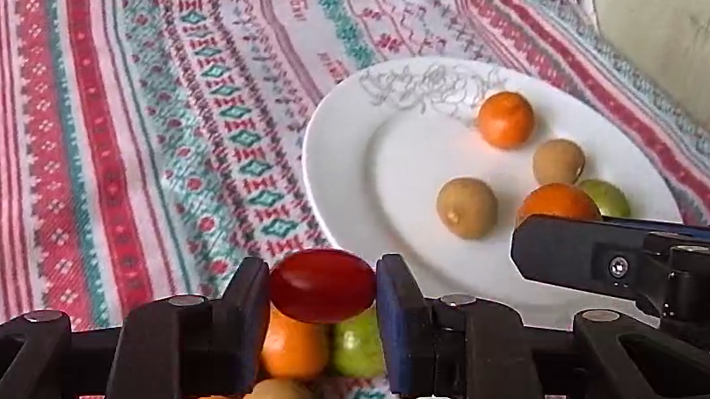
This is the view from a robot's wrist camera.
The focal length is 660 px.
- If you were moving the kiwi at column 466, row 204 instead, would you move it right or left, as the camera sees it, to put it dead centre?
- left
- If the image were wrongly displayed as its mirror image, which way would one look from the kiwi to find the small red tomato at column 319, row 286, left or right?
- right
- First claim: the kiwi is closer to the camera than the small red tomato at column 319, row 286. Second claim: the small red tomato at column 319, row 286 is closer to the camera than the kiwi. Which should be rejected, the first claim or the second claim?
- the first claim
